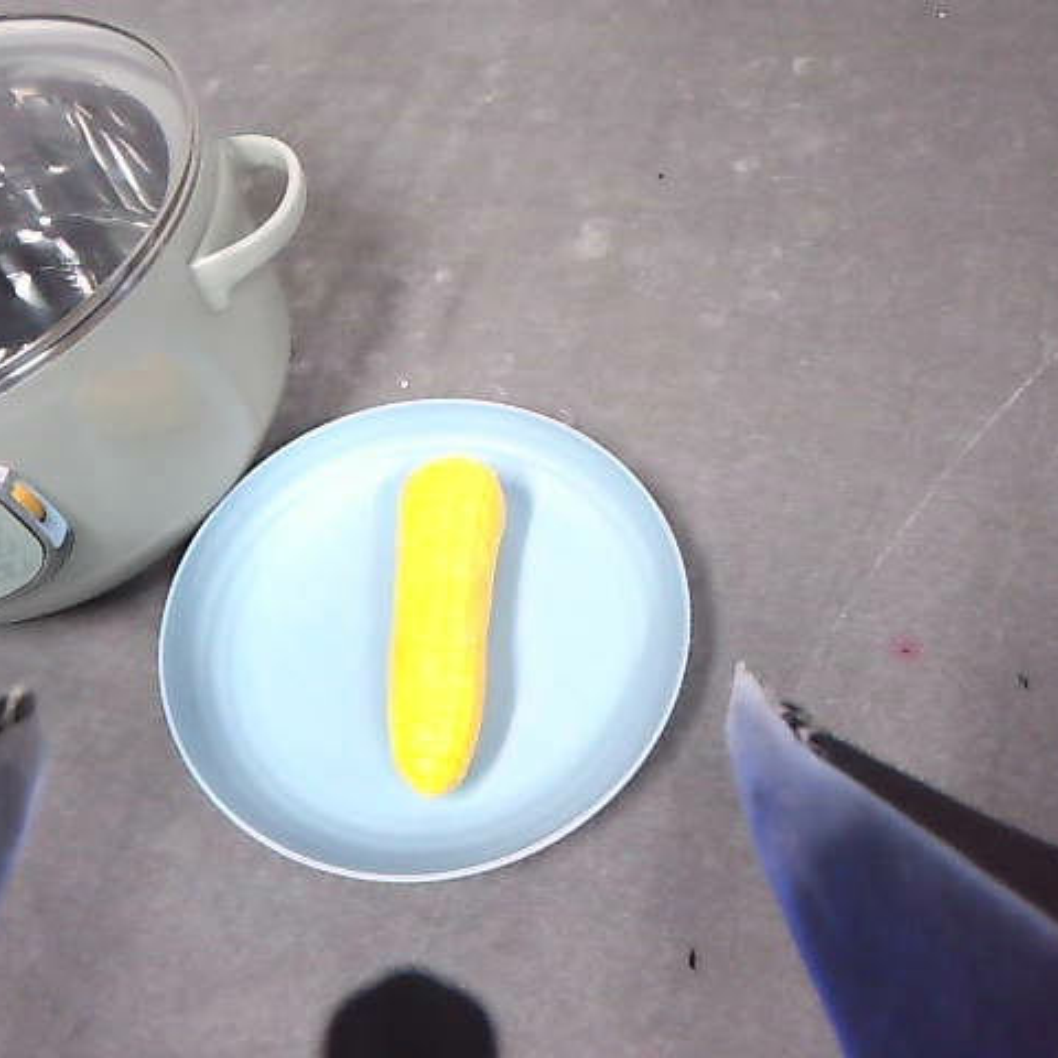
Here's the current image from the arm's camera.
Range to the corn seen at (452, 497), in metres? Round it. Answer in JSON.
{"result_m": 0.38}
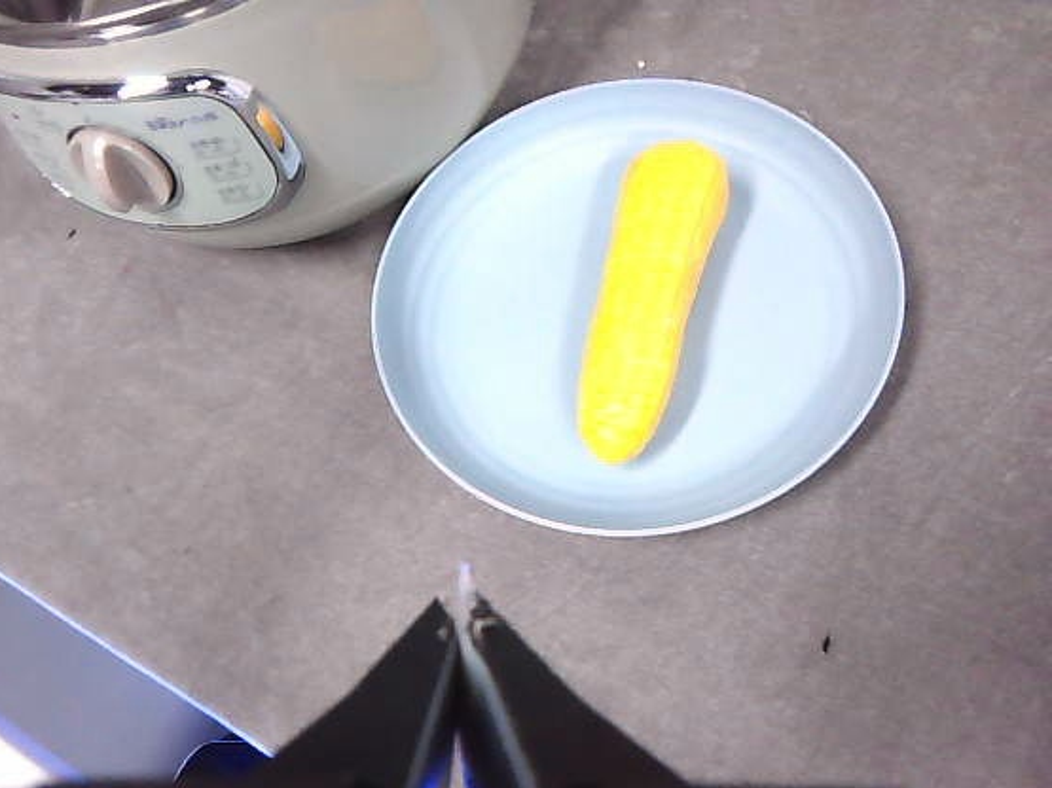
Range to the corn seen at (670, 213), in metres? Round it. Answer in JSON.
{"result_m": 0.32}
